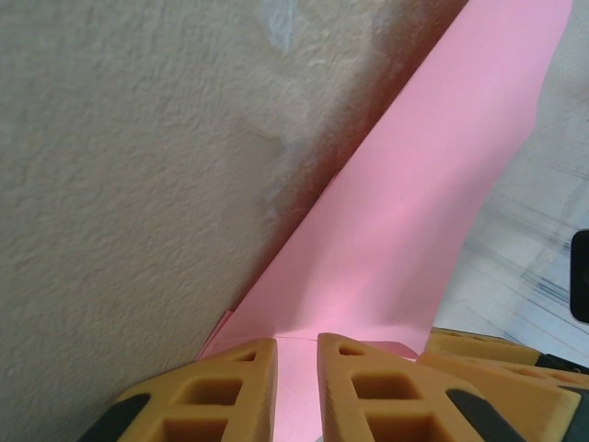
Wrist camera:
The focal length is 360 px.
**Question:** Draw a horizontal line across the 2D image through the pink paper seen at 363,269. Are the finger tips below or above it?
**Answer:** In the 2D image, the finger tips are below the pink paper seen at 363,269.

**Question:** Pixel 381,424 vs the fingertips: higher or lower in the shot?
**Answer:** In the shot, pixel 381,424 appears lower than the fingertips.

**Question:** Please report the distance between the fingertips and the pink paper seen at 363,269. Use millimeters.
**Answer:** 31 millimeters from the fingertips.

